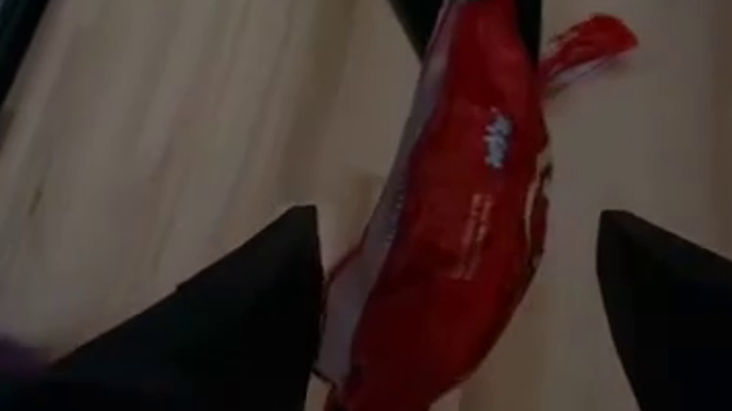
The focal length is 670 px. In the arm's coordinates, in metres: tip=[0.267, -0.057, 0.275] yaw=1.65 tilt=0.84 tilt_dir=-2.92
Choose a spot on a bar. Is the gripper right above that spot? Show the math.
Bar: at (451, 222)
Spot straight below the gripper: (471, 249)
Gap right in the picture ≈ -0.004 m
Gap up in the picture ≈ 0.005 m
Picture right, in the arm's axes = (cos(yaw), sin(yaw)) = (cos(1.65), sin(1.65)) = (-0.079, 0.997)
Picture up, in the arm's axes = (-sin(yaw), cos(yaw)) = (-0.997, -0.079)
Move = gap right * picture right + gap up * picture up = -0.004 * (-0.079, 0.997) + 0.005 * (-0.997, -0.079) = (-0.005, -0.004) m
Goal = tip + move = (0.267, -0.057) + (-0.005, -0.004) = (0.262, -0.061) m
Distance to move = sqrt((-0.005)^2 + (-0.004)^2) = 0.006 m
Lined up (within 0.02 m)? 0.006 < 0.02, so yes
